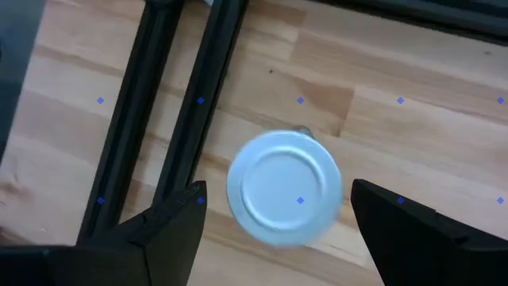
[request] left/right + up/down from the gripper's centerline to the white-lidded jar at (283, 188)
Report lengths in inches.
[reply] 0.0 in to the right, then 0.3 in up
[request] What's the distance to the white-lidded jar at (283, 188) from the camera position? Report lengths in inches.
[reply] 3.8 in
